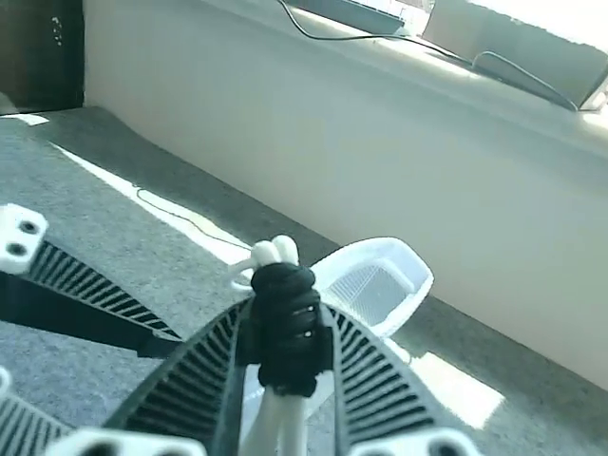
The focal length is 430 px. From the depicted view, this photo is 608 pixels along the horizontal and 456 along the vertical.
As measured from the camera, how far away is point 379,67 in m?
0.47

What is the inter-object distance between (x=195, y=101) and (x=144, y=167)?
12.5cm

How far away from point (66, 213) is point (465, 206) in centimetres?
46.6

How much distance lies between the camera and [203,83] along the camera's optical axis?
62.5cm

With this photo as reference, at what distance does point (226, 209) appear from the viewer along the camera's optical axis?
0.60 meters

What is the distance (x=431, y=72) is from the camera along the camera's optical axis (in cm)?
44.6

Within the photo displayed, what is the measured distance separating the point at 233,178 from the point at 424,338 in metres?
0.37

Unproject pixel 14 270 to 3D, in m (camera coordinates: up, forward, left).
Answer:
(-0.013, 0.135, 0.094)

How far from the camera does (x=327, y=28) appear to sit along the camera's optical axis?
473 millimetres

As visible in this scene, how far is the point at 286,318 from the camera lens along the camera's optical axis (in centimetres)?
11.6

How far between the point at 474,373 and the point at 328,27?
1.336 feet

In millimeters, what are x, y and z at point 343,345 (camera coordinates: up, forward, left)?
(-28, 103, -7)

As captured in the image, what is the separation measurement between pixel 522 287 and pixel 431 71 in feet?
0.88

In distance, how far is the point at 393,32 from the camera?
1.532 ft

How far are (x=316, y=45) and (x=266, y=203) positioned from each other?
0.24 m

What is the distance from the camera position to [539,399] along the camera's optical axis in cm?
45.1

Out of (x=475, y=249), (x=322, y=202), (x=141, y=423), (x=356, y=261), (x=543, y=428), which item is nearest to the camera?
(x=141, y=423)

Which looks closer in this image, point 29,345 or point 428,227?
point 29,345

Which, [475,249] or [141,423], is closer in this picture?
[141,423]

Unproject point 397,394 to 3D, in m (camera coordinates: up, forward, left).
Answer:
(-0.033, 0.086, -0.017)

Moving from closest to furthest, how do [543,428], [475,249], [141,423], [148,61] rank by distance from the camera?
1. [141,423]
2. [543,428]
3. [475,249]
4. [148,61]

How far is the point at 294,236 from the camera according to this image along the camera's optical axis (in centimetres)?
59.3
